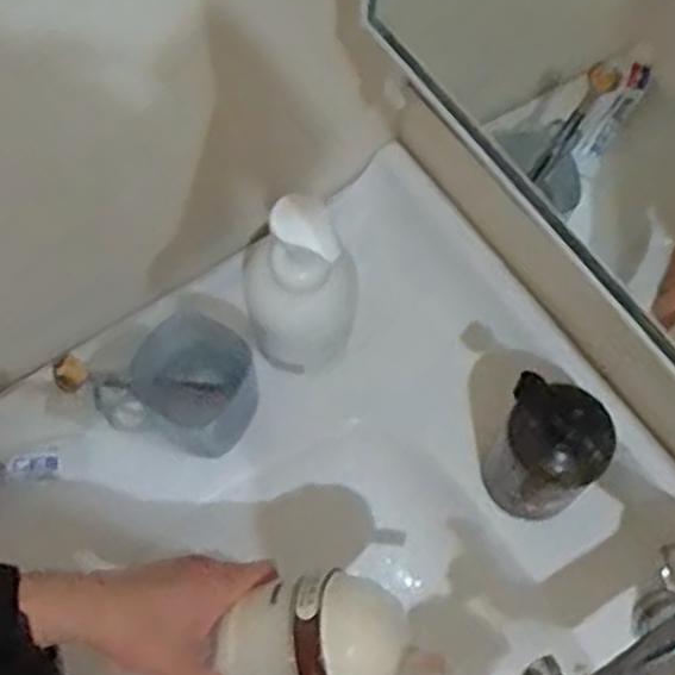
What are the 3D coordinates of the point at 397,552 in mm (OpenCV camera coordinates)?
(47, 174, 732)

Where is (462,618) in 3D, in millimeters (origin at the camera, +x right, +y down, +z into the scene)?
(96, 217, 707)

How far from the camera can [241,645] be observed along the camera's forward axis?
53.5 centimetres

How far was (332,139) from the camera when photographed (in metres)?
0.64

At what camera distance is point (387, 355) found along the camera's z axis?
698 millimetres

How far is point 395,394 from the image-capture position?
27.30 inches

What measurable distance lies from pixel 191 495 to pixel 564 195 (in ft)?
1.20

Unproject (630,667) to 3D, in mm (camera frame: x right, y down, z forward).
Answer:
(163, 183, 514)

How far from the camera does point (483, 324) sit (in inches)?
27.12

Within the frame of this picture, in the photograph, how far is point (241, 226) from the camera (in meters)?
0.67

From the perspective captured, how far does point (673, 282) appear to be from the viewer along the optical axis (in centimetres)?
65.8

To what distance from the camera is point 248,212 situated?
2.169ft

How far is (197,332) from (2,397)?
0.16 metres

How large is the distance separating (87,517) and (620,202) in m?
0.52

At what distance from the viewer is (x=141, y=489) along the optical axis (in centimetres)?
66.7

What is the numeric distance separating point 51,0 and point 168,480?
1.185ft
